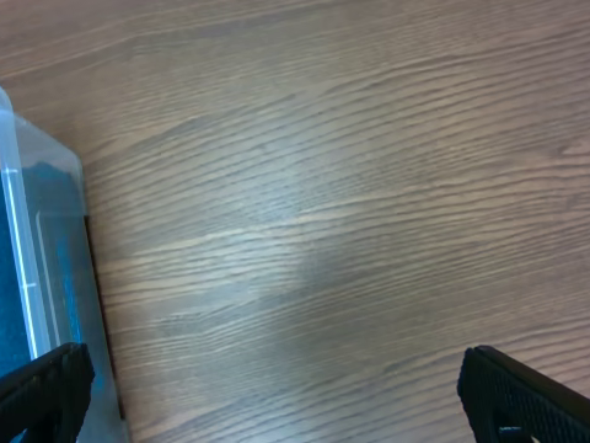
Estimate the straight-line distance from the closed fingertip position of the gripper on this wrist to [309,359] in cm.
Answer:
31.4

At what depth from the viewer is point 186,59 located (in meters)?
0.412

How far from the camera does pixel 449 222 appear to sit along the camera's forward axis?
15.90 inches

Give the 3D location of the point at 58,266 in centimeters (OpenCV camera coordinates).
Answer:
(-18.5, 3.5, 30.2)

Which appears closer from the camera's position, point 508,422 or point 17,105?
point 508,422

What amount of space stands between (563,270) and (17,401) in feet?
1.500

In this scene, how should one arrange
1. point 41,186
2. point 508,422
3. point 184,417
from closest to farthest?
point 508,422 → point 41,186 → point 184,417

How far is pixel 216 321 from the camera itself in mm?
392

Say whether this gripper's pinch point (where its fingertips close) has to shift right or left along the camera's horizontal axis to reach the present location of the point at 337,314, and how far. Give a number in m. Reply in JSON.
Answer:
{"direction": "right", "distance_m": 0.046}

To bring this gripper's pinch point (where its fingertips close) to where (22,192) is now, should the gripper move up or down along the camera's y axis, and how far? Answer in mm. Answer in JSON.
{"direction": "up", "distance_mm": 54}

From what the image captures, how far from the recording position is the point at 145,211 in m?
0.400

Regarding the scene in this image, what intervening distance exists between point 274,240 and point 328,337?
4.29 inches

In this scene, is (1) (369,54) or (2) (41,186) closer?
(2) (41,186)

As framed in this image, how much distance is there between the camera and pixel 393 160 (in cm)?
40.8

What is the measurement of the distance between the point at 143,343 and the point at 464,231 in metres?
0.338

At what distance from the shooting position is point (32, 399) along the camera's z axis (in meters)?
0.071

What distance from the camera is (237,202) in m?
0.402

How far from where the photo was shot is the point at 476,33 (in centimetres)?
42.0

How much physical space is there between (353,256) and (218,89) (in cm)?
22.1

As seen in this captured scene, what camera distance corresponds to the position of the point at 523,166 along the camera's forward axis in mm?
409

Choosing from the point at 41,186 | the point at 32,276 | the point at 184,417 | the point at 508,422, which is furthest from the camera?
the point at 184,417

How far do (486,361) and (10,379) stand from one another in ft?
0.309

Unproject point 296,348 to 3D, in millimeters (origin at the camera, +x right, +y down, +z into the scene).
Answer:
(1, 125, 392)

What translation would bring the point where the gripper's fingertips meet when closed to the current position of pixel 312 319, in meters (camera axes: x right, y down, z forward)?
(0.022, 0.062, 0.299)

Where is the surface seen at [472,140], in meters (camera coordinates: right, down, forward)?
(0.179, -0.082, 0.411)

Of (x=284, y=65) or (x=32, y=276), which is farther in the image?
(x=284, y=65)

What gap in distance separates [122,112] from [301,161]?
0.195 metres
